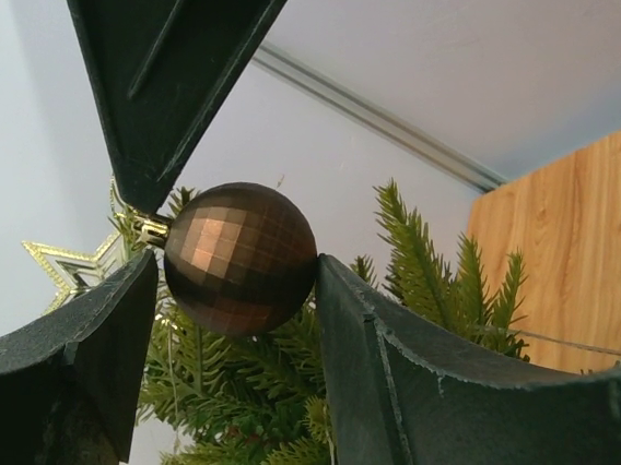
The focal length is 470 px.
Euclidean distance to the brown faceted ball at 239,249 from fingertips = 0.022 m
